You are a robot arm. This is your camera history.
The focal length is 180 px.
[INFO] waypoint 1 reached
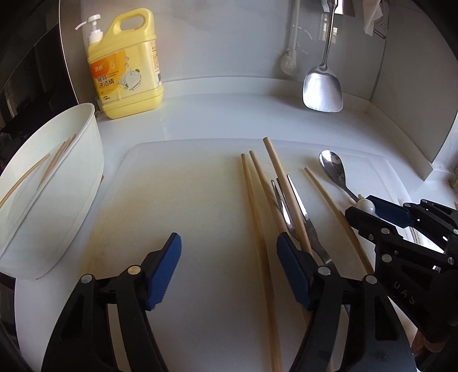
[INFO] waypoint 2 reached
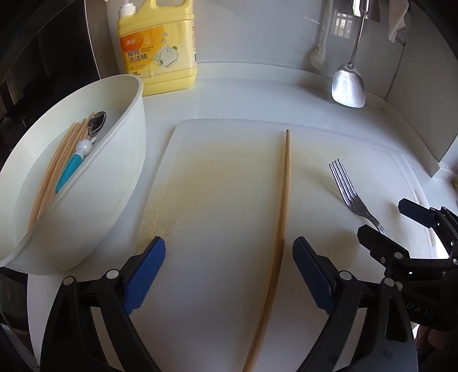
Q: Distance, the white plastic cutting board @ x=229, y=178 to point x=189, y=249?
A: 7.0 cm
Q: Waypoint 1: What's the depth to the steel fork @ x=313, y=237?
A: 12.5 cm
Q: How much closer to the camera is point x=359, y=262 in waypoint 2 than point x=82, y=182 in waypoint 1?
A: 2.2 cm
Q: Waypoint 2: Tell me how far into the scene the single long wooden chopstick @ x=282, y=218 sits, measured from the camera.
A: 13.2 cm
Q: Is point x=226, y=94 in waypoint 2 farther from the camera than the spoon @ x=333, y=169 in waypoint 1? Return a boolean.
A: true
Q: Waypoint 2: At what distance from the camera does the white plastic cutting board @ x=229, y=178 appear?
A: 15.4 cm
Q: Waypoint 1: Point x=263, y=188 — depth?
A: 15.7 cm
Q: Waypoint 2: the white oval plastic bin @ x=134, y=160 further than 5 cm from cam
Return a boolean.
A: true
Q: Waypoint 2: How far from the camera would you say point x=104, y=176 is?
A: 9.6 cm
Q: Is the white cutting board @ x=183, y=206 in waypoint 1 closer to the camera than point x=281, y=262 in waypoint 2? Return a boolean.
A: false
